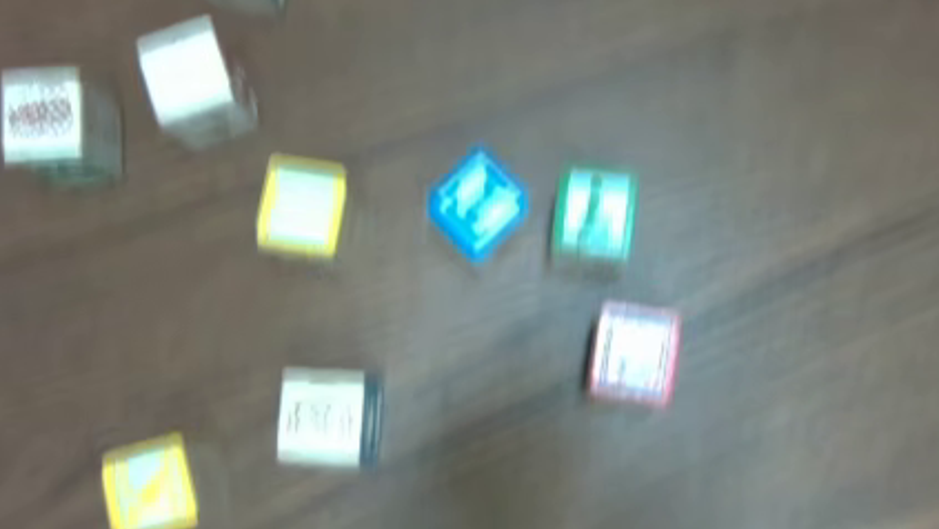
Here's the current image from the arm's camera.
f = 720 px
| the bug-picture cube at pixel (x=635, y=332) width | 0.030m |
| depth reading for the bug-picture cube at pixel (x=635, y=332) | 0.268m |
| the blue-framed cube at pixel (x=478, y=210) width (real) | 0.033m |
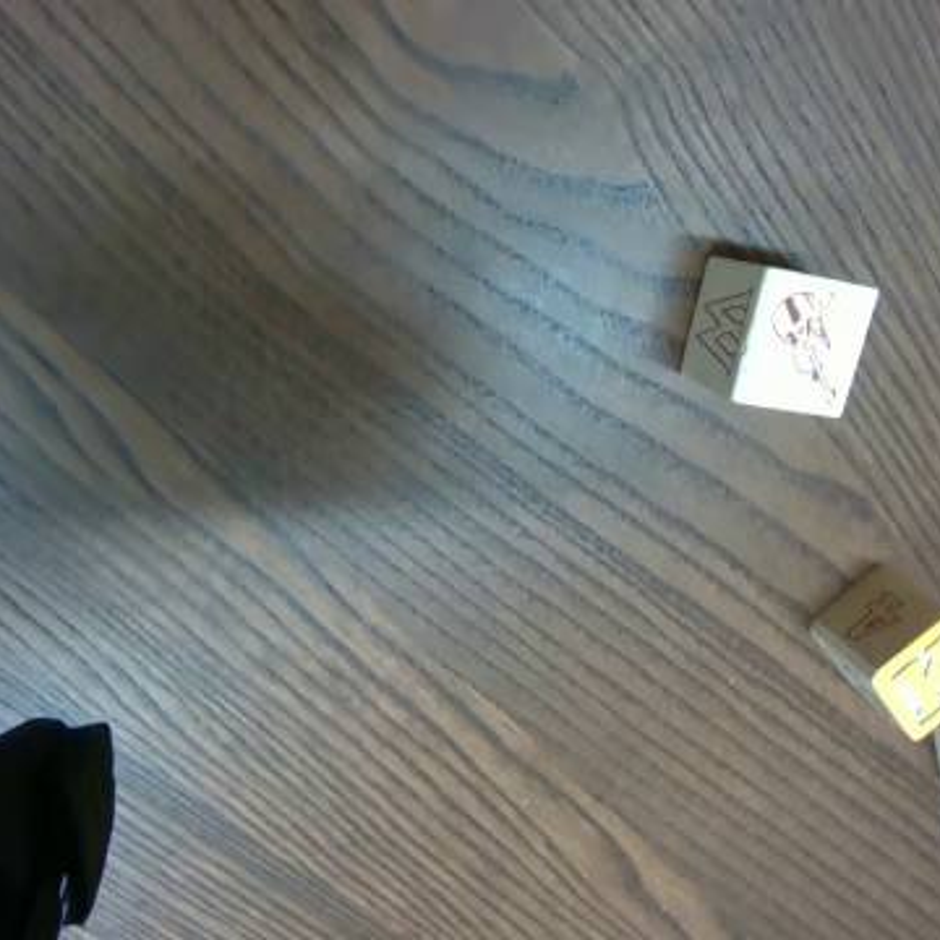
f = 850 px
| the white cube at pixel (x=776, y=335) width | 0.038m |
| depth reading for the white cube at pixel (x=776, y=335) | 0.187m |
